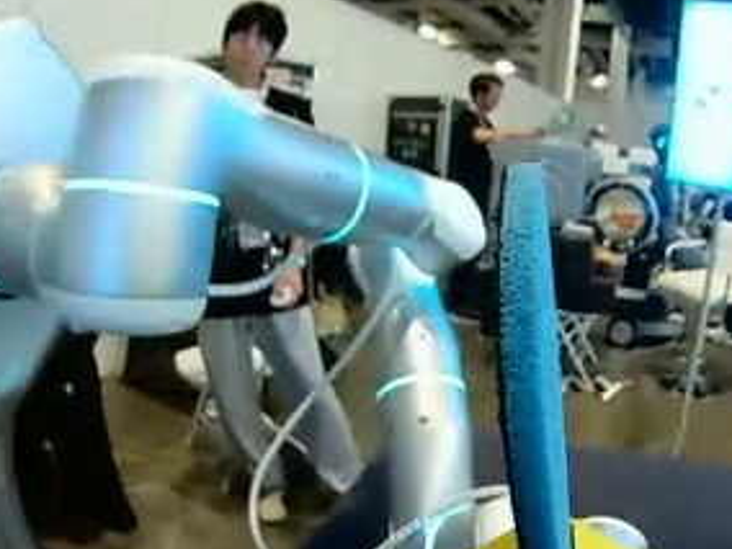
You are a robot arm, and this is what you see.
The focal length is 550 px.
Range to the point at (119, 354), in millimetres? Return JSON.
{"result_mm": 3040}
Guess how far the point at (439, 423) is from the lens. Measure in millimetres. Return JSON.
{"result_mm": 532}
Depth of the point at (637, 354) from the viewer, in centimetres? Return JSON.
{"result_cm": 309.0}
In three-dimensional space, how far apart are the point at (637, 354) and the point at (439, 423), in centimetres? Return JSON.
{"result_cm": 305.4}
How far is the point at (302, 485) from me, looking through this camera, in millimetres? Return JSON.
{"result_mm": 1955}
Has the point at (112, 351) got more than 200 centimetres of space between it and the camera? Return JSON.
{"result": true}
